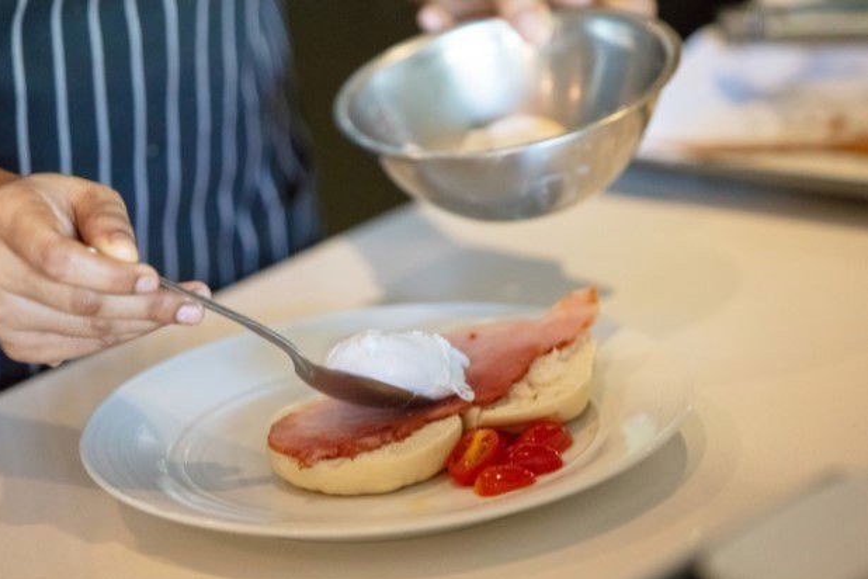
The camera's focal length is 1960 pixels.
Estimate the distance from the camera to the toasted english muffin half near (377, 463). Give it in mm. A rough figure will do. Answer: 911 mm.
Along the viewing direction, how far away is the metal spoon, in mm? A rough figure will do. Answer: 958 mm.
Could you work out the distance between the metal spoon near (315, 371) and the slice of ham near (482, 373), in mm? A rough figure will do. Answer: 85 mm.
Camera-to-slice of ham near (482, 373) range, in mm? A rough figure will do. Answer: 975 mm.
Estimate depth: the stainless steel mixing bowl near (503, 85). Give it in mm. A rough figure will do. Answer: 1209 mm.
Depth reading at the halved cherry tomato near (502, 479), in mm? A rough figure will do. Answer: 896 mm.
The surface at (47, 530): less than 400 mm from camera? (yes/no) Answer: No.
